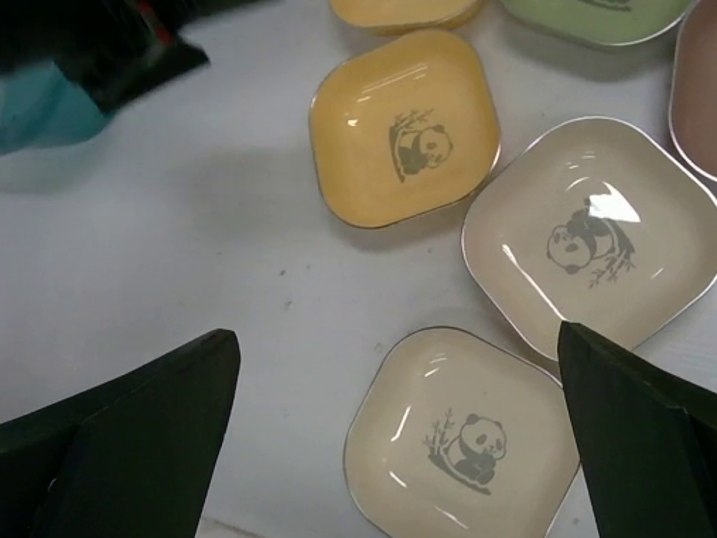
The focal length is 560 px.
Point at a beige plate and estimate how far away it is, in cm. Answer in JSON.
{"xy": [463, 452], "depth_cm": 38.5}
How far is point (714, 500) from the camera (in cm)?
7.1
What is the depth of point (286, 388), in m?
0.441
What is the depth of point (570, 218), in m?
0.388
